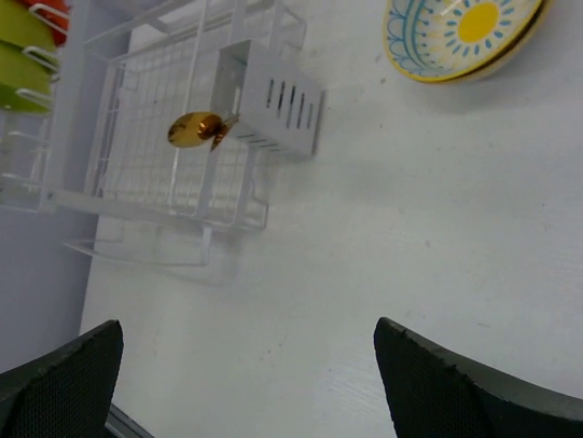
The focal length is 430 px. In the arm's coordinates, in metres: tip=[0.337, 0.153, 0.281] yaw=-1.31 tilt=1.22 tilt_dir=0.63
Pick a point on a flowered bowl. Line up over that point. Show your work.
Flowered bowl: at (436, 40)
Where the gripper would land: (487, 333)
Error right in the image ≈ -0.007 m
Error up in the image ≈ 0.252 m
Image right, in the arm's axes = (cos(yaw), sin(yaw)) = (cos(-1.31), sin(-1.31)) = (0.258, -0.966)
Image up, in the arm's axes = (-sin(yaw), cos(yaw)) = (0.966, 0.258)
Move = error right × image right + error up × image up = -0.007 × (0.258, -0.966) + 0.252 × (0.966, 0.258) = (0.242, 0.072) m
Goal = tip + move = (0.337, 0.153) + (0.242, 0.072) = (0.579, 0.225) m
Length of the move = √(0.242² + 0.072²) = 0.252 m
Lined up before moving (within 0.02 m)? 0.252 ≥ 0.02, so no
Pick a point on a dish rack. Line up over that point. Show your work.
Dish rack: at (238, 62)
Where the gripper would land: (487, 333)
Error right in the image ≈ -0.177 m
Error up in the image ≈ 0.277 m
Image right, in the arm's axes = (cos(yaw), sin(yaw)) = (cos(-1.31), sin(-1.31)) = (0.258, -0.966)
Image up, in the arm's axes = (-sin(yaw), cos(yaw)) = (0.966, 0.258)
Move = error right × image right + error up × image up = -0.177 × (0.258, -0.966) + 0.277 × (0.966, 0.258) = (0.222, 0.242) m
Goal = tip + move = (0.337, 0.153) + (0.222, 0.242) = (0.559, 0.395) m
Length of the move = √(0.222² + 0.242²) = 0.328 m
Lined up before moving (within 0.02 m)? 0.328 ≥ 0.02, so no
